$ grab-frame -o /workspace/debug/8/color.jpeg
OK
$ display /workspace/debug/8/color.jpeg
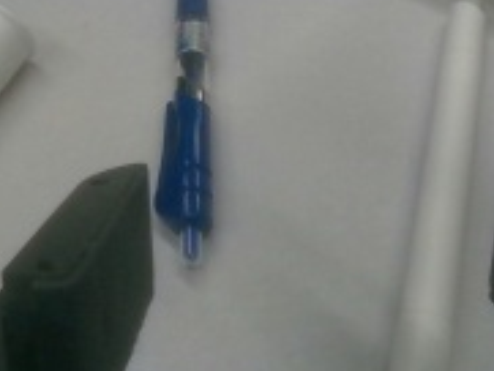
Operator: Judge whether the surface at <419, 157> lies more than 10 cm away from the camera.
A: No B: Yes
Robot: B
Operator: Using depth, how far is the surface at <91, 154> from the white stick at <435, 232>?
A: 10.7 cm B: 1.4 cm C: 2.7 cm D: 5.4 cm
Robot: A
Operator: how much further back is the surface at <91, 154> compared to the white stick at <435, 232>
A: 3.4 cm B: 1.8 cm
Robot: A
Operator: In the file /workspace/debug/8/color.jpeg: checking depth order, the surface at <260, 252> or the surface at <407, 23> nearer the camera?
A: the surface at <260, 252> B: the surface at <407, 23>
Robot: A
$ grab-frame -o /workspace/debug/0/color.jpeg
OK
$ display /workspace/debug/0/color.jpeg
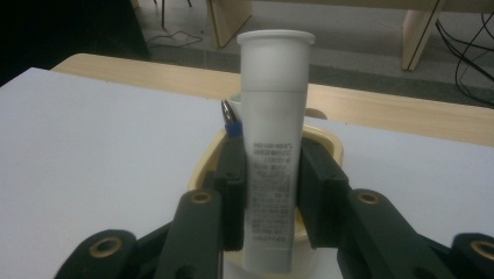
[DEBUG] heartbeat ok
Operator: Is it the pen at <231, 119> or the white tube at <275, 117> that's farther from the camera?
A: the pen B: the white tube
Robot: A
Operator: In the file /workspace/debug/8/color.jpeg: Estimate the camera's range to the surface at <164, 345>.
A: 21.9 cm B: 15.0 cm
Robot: B
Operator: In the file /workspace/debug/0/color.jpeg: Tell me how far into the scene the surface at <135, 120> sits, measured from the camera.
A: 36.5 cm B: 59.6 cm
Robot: A
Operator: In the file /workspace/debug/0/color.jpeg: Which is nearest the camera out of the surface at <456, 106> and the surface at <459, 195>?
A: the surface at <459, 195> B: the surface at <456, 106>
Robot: A
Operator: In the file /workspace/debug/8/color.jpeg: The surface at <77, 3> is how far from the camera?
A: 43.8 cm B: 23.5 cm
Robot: B
